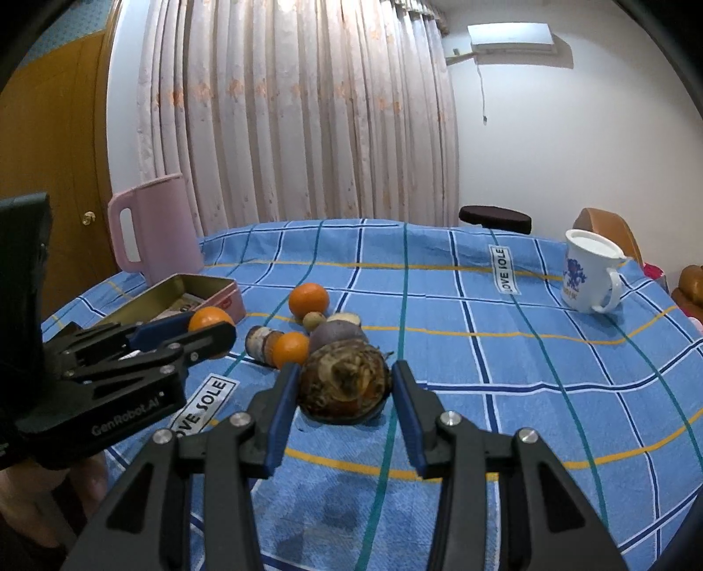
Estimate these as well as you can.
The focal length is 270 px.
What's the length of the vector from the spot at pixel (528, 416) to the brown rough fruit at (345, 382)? Somewhere around 15.8cm.
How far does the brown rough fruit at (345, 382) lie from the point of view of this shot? Roughly 10.1cm from the viewpoint.
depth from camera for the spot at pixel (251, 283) Around 41.4cm.
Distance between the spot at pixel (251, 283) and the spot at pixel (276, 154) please roughly 105.7cm
